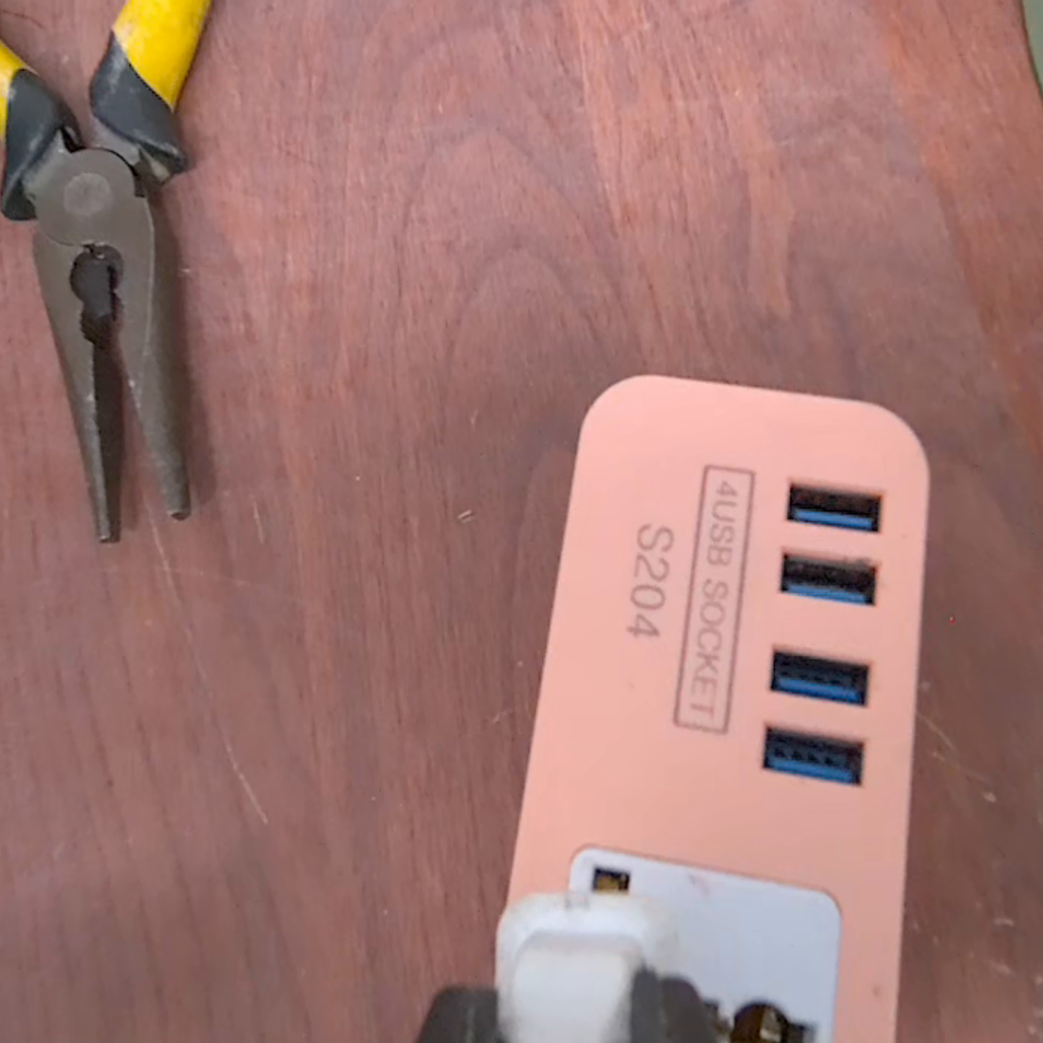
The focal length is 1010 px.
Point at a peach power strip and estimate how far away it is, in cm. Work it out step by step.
Position in the image: (733, 622)
Edges: (516, 847), (903, 871)
Size in the image = √((903 − 516)² + (871 − 847)²) = 388 px
Physical size ≈ 4.9 cm
Depth = focal length × physical size / size in the image = 1010 × 4.9 / 388 = 12.8 cm
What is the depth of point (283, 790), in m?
0.17
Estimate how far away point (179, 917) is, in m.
0.17
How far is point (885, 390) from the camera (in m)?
0.18
